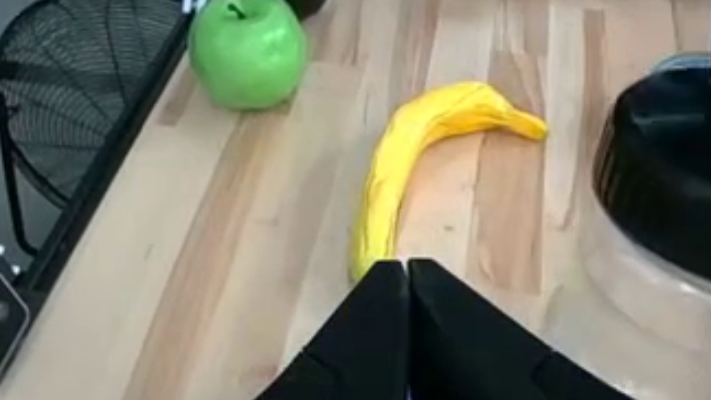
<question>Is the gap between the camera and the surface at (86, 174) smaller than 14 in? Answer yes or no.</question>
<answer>no</answer>
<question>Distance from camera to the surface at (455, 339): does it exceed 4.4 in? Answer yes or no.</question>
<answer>no</answer>
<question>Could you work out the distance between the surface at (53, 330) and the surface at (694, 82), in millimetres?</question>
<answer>345 mm</answer>
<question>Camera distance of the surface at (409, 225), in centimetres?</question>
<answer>43.7 cm</answer>
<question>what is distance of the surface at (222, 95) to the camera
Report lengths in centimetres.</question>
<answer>47.7 cm</answer>
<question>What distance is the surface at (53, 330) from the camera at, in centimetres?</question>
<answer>39.1 cm</answer>
